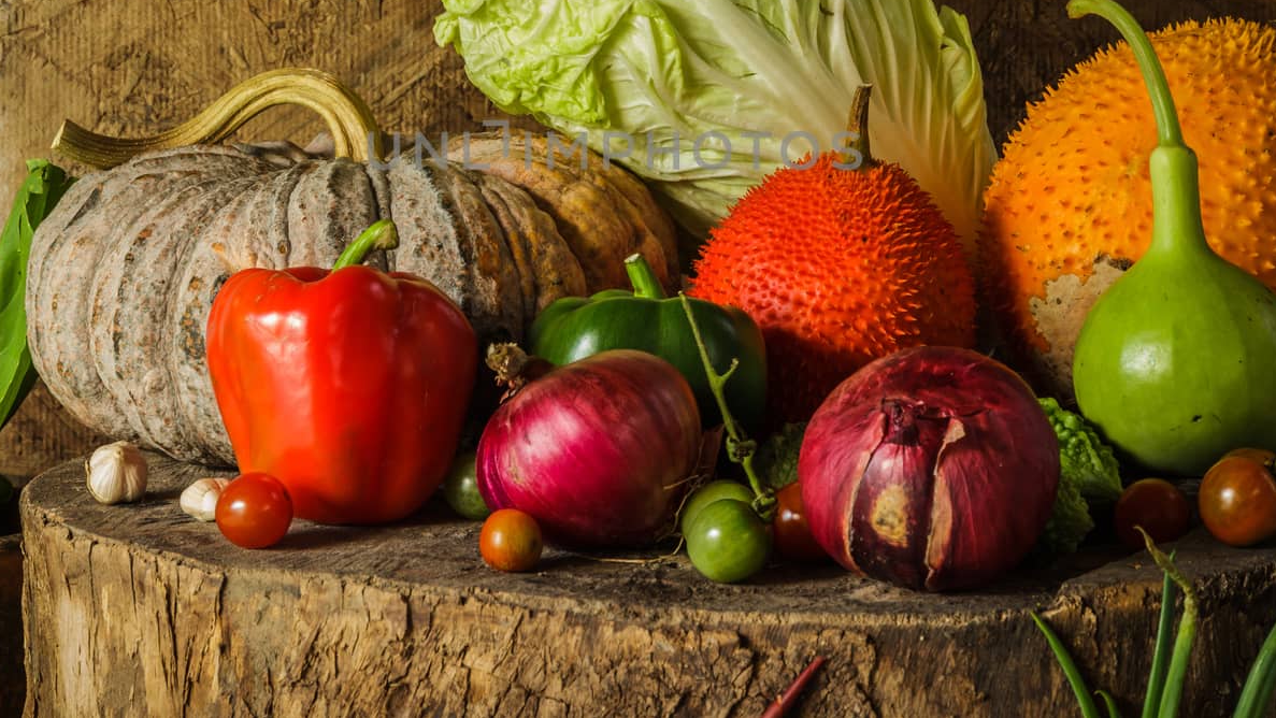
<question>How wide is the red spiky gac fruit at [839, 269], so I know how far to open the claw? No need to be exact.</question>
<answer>9 cm</answer>
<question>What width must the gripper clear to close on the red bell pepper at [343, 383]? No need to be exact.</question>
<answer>9 cm</answer>
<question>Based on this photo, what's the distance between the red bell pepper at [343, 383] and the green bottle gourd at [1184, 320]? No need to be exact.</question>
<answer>28 cm</answer>
